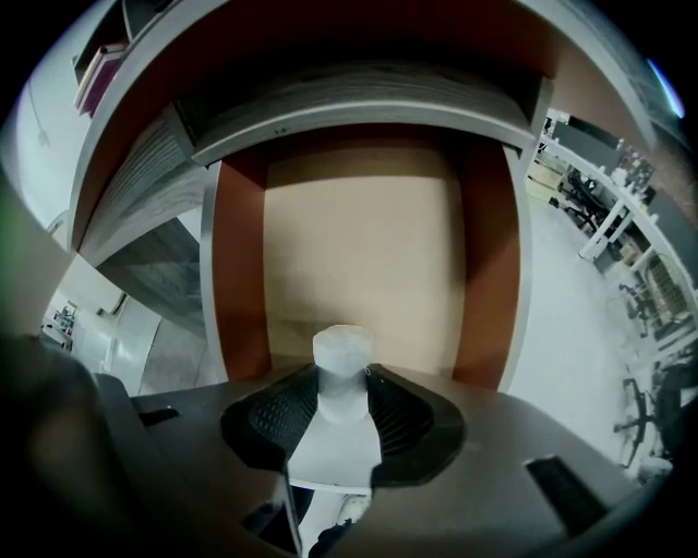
Distance of the spot at pixel <317, 215> relative to the spot at pixel <378, 342> in cm? The distance from the spot at pixel <378, 342> to the spot at pixel <317, 215> is 10.4 centimeters.
Is the spot at pixel <460, 204> more distant from the camera than 20 centimeters? no
Please report the distance between the lens and the spot at pixel <375, 314>. [cm] Relative to the camera, the spot at pixel <375, 314> sits at a depth of 11.5 centimeters.
